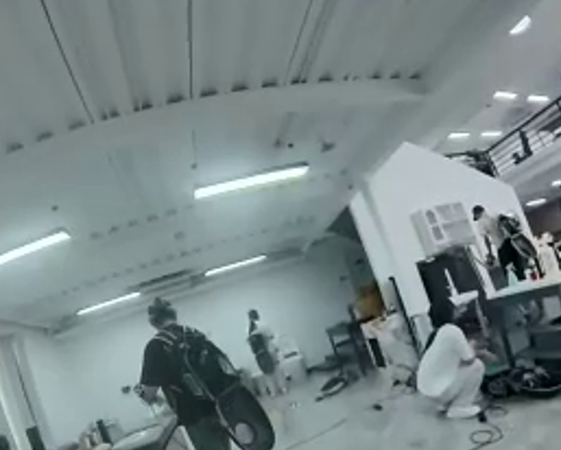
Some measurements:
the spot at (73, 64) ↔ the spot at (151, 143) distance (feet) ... 3.4
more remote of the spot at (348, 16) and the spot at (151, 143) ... spot at (151, 143)
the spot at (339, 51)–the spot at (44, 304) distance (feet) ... 16.9
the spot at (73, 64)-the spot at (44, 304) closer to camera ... spot at (73, 64)
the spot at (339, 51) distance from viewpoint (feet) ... 8.3
